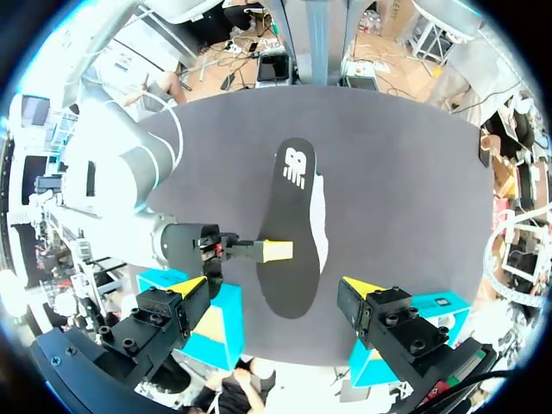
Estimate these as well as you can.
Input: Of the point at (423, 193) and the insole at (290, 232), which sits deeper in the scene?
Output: The point at (423, 193).
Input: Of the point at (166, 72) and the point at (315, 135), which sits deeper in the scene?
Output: The point at (166, 72).
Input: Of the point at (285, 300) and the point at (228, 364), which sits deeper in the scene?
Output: The point at (228, 364).
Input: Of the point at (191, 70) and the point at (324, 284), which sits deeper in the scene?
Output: The point at (191, 70).
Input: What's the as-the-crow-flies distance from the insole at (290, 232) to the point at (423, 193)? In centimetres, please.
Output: Approximately 46.4 centimeters.
